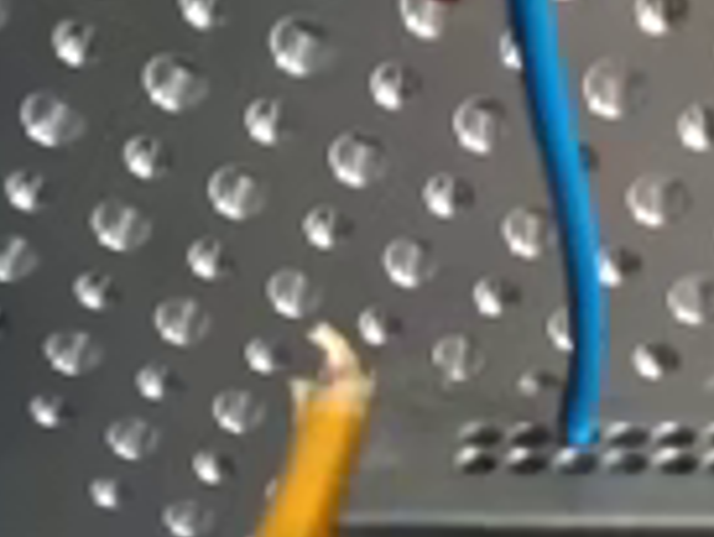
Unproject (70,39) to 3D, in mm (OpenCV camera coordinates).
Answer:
(-40, -33, 233)

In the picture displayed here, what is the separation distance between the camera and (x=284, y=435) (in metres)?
0.271

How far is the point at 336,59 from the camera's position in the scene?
0.225m

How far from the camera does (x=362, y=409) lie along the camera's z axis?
0.129m

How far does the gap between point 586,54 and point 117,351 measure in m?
0.095

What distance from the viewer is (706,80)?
0.217m

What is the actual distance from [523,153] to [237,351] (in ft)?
0.203

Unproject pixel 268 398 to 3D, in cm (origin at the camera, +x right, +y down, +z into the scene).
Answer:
(-1.4, 2.2, 26.7)

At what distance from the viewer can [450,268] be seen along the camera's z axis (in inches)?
9.62

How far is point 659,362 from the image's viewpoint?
0.828 feet

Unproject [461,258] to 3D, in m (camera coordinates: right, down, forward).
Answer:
(0.016, -0.002, 0.243)

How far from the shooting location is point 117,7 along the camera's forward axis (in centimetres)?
22.6

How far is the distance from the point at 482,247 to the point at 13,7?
2.97 inches

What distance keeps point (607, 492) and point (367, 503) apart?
0.017 meters

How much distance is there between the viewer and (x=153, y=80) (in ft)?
0.766

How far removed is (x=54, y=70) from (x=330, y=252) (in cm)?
4.8

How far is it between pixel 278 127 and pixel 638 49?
0.183 feet

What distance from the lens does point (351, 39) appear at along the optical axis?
22.3cm
